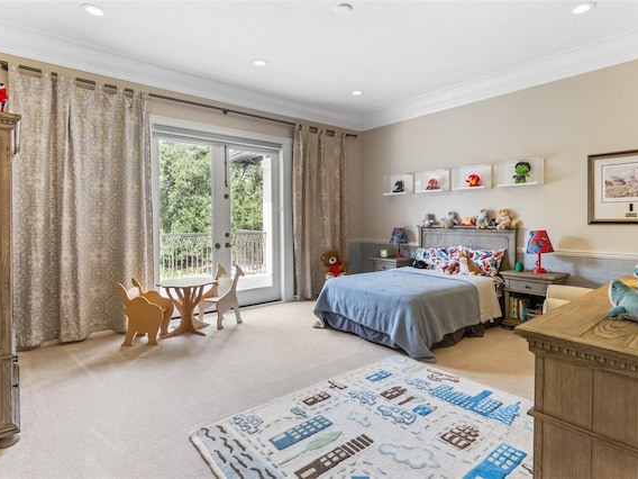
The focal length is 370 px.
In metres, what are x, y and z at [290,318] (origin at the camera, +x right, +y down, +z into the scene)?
(-0.35, 0.96, 4.57)

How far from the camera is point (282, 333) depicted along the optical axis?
13.1ft

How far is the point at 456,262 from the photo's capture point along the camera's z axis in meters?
4.45

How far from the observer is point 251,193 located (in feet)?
17.2

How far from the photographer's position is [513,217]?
4320mm

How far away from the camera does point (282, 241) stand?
214 inches

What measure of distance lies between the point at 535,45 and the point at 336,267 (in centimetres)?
360

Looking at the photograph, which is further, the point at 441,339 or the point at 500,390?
the point at 441,339

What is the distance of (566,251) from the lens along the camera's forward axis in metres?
3.89

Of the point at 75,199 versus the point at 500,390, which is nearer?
the point at 500,390

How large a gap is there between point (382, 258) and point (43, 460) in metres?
4.31

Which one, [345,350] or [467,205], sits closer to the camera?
[345,350]

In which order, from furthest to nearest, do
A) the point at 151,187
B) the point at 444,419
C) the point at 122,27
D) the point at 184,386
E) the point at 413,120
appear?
1. the point at 413,120
2. the point at 151,187
3. the point at 122,27
4. the point at 184,386
5. the point at 444,419

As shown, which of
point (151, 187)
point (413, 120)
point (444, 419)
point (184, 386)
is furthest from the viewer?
point (413, 120)

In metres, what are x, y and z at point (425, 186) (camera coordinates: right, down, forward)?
(1.50, -0.75, 5.23)

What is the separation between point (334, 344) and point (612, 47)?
12.7 feet

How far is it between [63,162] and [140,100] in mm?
1030

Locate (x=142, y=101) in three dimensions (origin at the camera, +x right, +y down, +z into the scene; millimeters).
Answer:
(-1912, -1490, 4103)

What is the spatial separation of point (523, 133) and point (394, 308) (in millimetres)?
2620

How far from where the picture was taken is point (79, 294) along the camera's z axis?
3.71 m

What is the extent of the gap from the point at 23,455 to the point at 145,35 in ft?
10.9

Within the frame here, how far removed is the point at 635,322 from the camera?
1175mm

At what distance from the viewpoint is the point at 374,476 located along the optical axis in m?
1.74
